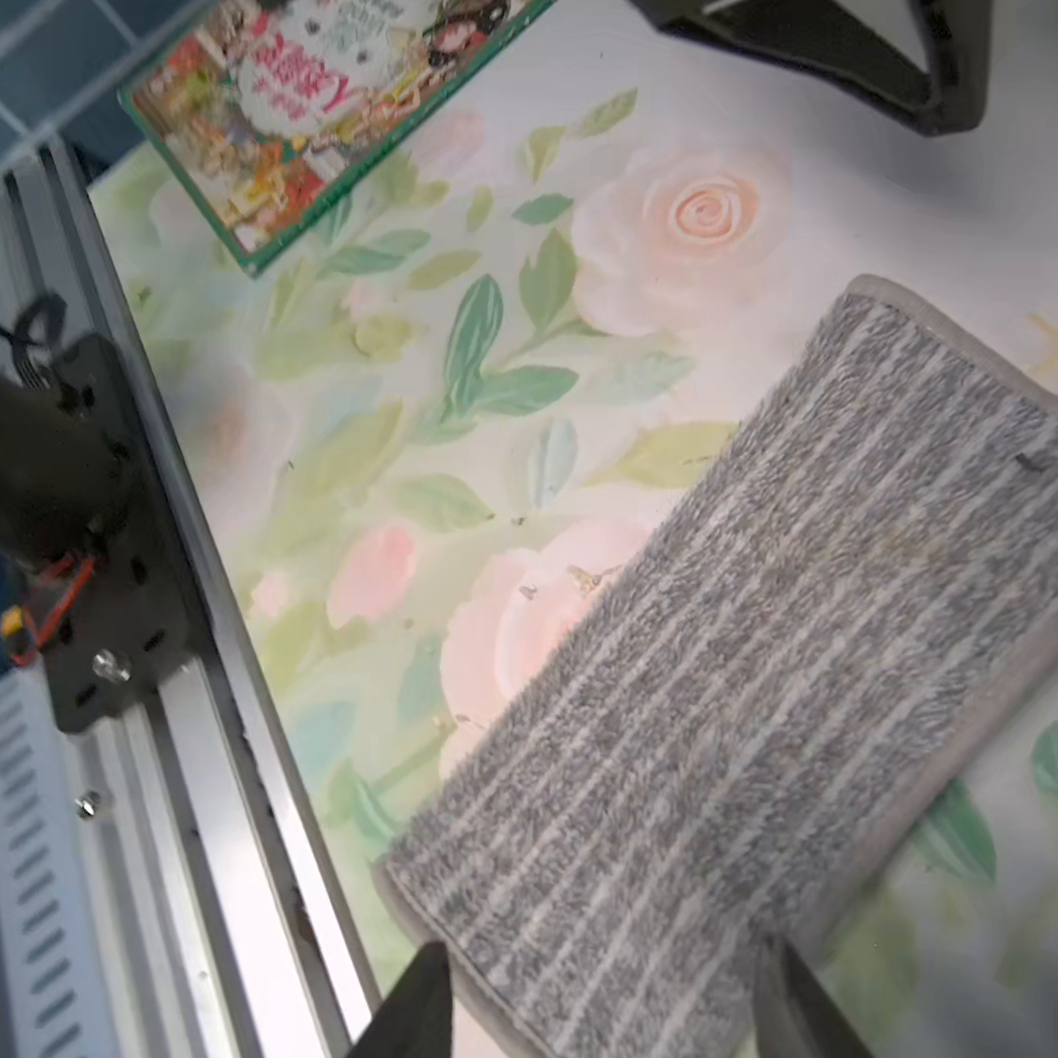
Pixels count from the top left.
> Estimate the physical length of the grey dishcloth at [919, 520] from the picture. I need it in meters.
0.246 meters
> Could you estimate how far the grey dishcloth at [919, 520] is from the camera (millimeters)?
199 millimeters
